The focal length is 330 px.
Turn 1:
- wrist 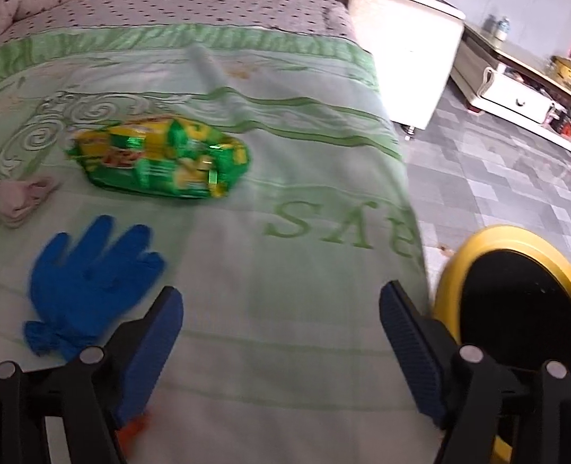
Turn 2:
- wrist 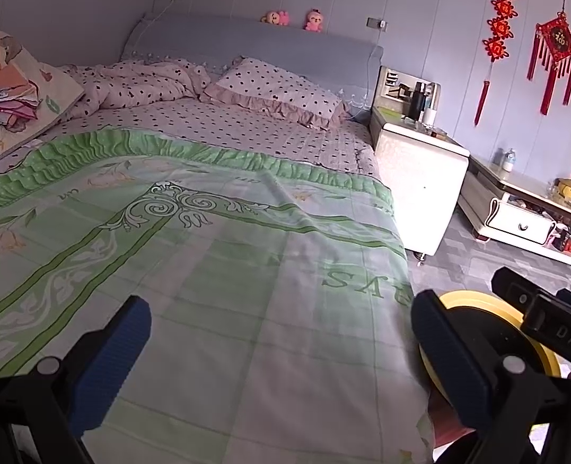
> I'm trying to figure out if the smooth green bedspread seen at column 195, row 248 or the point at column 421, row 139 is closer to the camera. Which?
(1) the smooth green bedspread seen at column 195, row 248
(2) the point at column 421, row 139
(1)
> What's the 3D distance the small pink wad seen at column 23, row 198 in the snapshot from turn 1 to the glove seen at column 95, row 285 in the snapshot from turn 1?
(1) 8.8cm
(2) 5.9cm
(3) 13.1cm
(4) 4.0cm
(3)
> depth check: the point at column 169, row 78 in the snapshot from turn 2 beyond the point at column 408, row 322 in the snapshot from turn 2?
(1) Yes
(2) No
(1)
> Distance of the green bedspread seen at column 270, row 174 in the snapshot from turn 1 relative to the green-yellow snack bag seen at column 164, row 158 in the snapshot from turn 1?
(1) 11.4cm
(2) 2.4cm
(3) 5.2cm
(1)
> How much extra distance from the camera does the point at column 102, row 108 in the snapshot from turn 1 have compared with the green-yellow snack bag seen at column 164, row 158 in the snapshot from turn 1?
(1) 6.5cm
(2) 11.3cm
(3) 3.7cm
(2)
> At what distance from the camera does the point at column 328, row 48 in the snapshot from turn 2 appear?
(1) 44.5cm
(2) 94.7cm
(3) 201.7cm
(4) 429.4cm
(3)
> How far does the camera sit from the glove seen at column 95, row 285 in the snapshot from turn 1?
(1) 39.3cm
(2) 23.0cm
(2)
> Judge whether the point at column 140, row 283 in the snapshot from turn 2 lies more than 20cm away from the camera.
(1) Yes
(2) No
(1)
